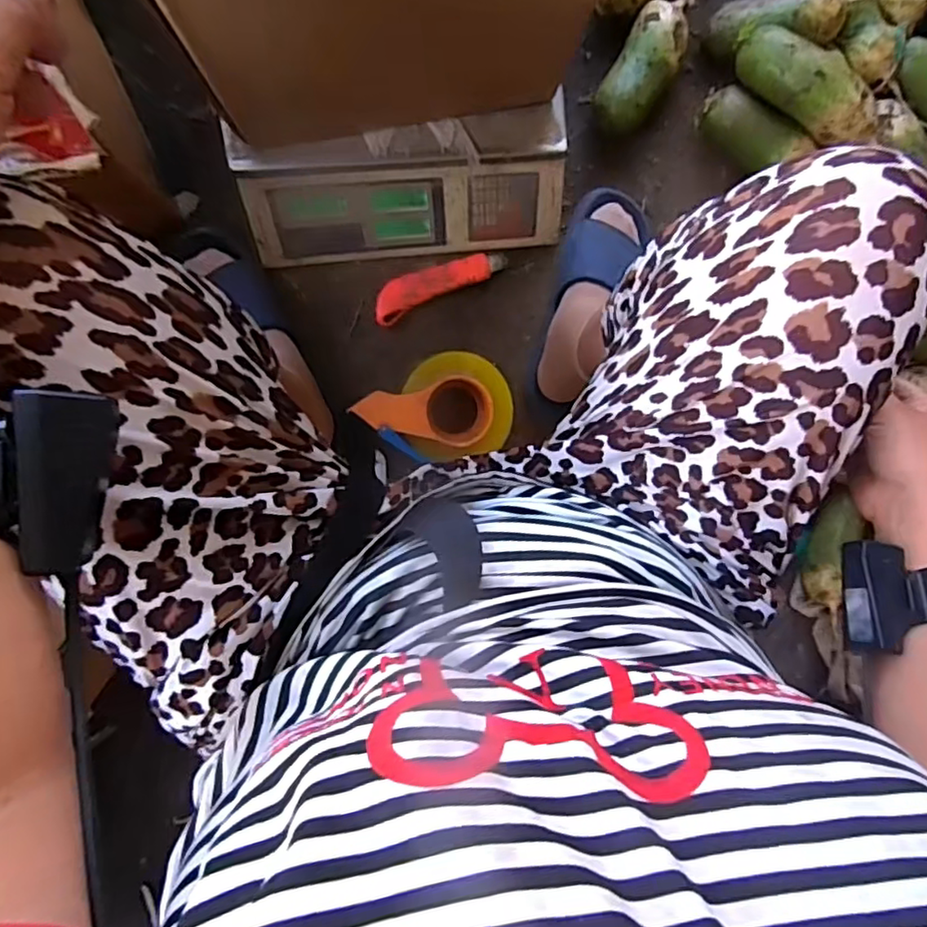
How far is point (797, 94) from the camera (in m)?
0.639
